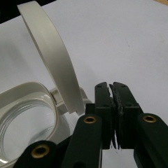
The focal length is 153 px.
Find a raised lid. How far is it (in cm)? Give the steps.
Pixel: (50, 59)
Edges: (44, 62), (66, 50)
Apparent span = √((66 − 44)² + (62 − 50)²) = 25 px
True span ≈ 1.7 cm
Depth = focal length × true span / apparent span = 153 × 1.7 / 25 = 10.4 cm
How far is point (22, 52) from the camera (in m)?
0.361
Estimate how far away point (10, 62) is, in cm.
34.5
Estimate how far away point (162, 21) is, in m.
0.373
